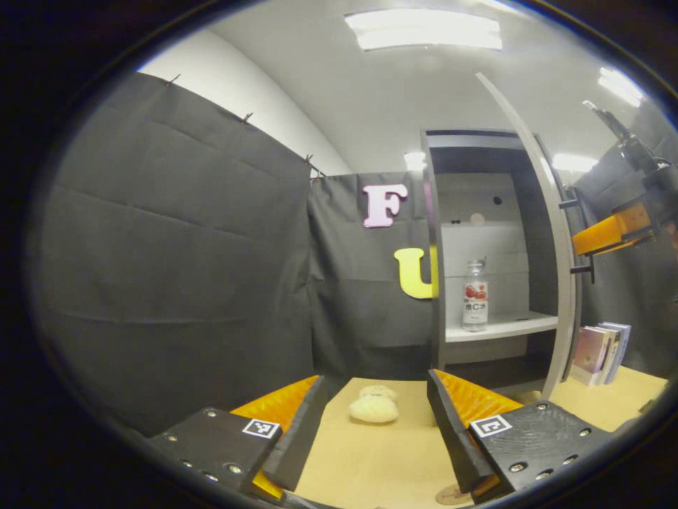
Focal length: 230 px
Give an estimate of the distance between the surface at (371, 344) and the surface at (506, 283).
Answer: Close to 76.8 cm.
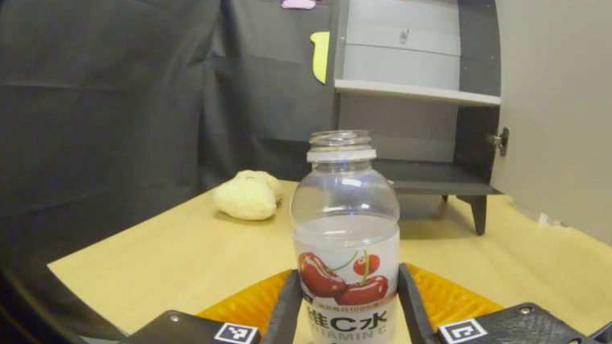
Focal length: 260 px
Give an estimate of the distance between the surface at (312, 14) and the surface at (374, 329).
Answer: Close to 136.4 cm.
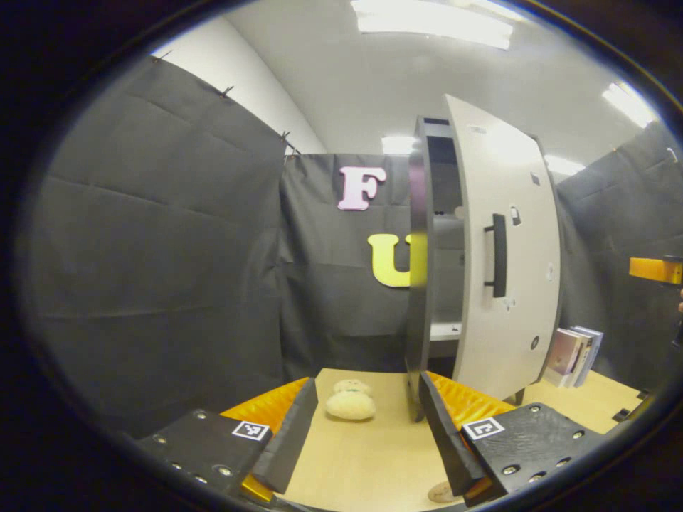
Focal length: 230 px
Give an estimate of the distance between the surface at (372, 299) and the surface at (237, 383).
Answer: Close to 80.1 cm.
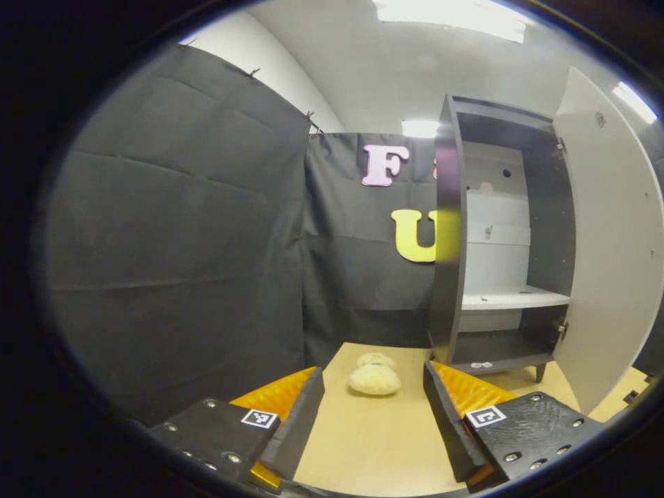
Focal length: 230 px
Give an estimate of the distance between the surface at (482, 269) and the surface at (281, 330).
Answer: Close to 92.1 cm.
